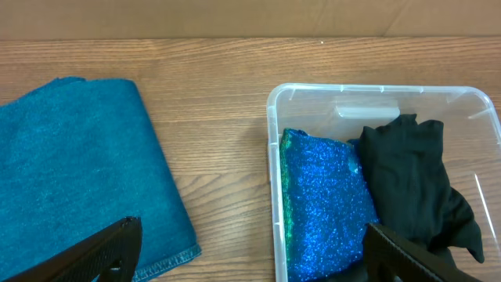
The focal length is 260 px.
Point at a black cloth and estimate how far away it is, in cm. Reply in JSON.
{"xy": [423, 210], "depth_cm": 31.4}
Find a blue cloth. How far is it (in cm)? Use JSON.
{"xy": [86, 176], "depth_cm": 31.9}
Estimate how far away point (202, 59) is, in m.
0.45
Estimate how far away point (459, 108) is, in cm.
32.3
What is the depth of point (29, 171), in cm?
31.8
